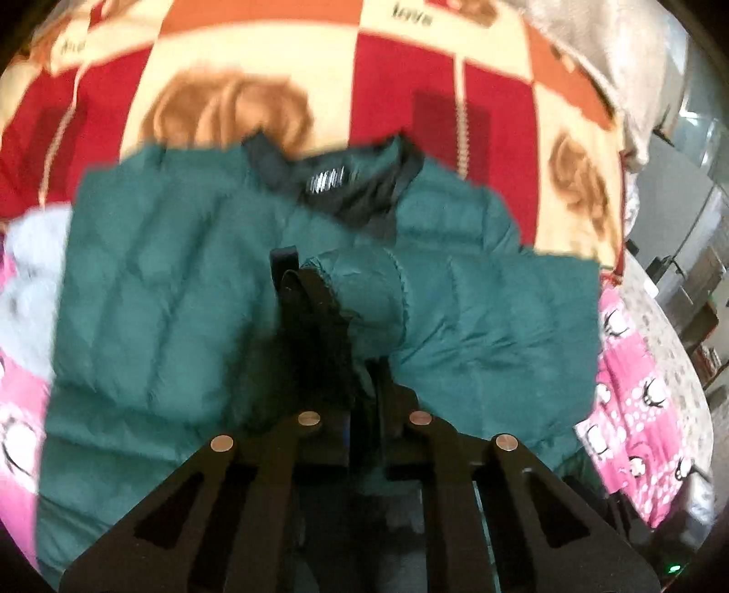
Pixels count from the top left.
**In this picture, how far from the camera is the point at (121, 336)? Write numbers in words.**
Five inches

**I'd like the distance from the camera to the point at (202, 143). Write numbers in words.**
Nine inches

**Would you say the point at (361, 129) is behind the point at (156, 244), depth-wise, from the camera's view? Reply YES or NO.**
YES

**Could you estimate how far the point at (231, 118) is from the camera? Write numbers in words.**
Nine inches

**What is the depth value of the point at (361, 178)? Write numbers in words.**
Nine inches

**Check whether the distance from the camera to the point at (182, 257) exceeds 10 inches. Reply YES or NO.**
NO

